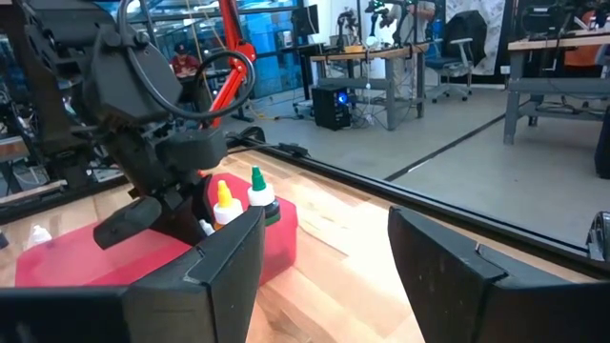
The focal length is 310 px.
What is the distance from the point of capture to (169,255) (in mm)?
400

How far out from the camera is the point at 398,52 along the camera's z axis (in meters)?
2.739

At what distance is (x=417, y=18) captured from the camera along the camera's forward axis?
3.181 metres

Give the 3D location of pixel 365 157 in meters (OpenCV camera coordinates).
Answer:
(0.540, -0.128, 2.706)

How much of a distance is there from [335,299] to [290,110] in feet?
14.158

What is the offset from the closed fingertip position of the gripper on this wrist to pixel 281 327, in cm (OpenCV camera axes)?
(-3.0, 12.2, 17.0)

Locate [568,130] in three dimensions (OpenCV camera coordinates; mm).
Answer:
(2320, -370, 2683)

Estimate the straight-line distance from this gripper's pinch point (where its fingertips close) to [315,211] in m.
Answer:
0.353

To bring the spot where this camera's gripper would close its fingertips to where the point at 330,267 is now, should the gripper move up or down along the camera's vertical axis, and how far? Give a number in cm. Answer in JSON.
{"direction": "down", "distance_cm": 8.7}

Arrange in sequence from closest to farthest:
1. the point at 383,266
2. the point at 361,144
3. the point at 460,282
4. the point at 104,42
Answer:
the point at 460,282 < the point at 104,42 < the point at 383,266 < the point at 361,144

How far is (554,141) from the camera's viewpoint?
251.5cm

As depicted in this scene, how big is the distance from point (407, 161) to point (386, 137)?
0.659 meters

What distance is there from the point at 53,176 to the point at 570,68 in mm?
3151

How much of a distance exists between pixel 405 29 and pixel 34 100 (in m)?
3.323

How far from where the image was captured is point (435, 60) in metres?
3.919

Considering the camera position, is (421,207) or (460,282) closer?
(460,282)

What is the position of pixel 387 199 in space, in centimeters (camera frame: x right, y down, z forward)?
(12.5, 4.1, 46.2)

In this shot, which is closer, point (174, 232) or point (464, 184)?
point (174, 232)

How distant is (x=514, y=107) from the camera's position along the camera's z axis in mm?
2527

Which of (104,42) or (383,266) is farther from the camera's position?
(383,266)

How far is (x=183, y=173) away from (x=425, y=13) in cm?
377.8

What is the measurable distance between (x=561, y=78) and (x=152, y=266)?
2.921 m

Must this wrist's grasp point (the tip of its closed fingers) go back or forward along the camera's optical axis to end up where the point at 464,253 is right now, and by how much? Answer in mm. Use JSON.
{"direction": "back", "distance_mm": 41}

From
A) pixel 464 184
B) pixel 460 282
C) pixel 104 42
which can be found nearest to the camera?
pixel 460 282

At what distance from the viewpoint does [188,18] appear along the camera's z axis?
359.7 centimetres

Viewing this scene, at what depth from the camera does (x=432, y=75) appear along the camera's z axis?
430.2 cm

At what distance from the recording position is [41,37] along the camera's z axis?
0.255 metres
